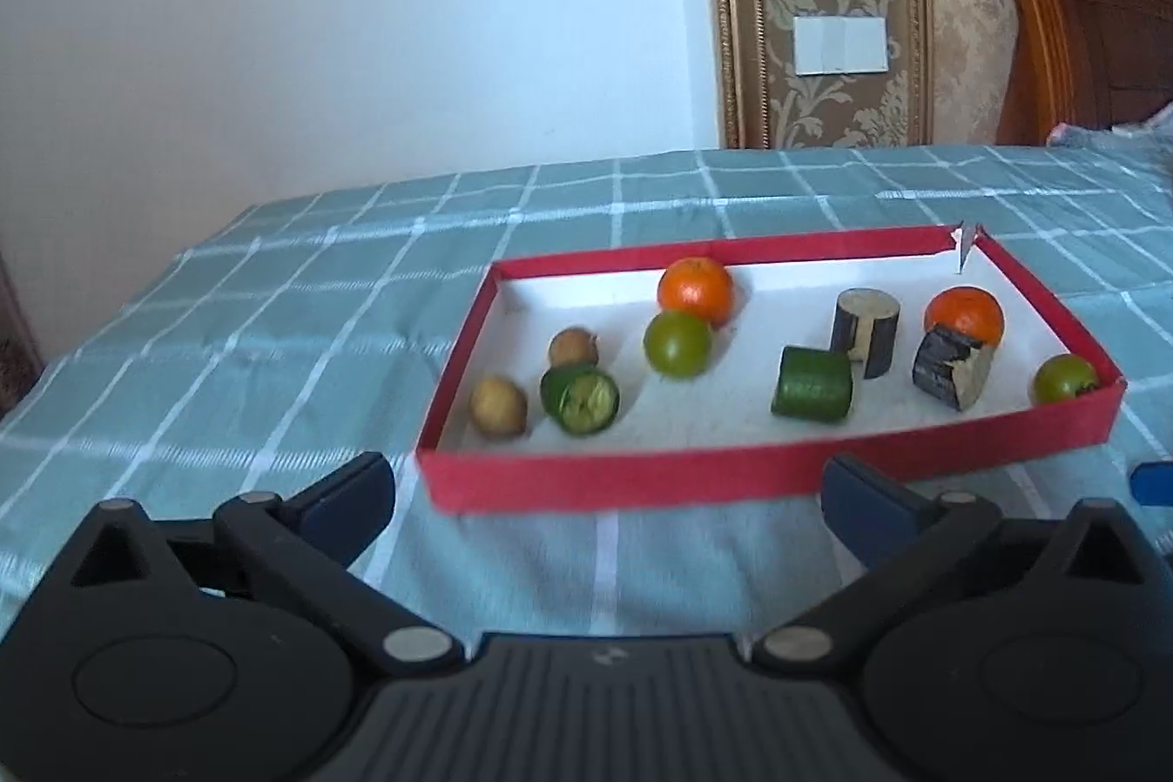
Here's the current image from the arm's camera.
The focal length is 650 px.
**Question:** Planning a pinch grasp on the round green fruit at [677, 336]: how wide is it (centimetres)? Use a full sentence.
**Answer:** To grasp the round green fruit at [677, 336], the gripper must open about 3.3cm.

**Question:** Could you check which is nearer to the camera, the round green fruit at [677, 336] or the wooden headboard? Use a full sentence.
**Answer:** From the camera's viewpoint, the closer of the round green fruit at [677, 336] and the wooden headboard is the round green fruit.

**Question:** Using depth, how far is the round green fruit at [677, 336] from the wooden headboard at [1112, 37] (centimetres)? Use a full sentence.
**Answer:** As the crow flies, the round green fruit at [677, 336] to the wooden headboard at [1112, 37] is 134.0cm.

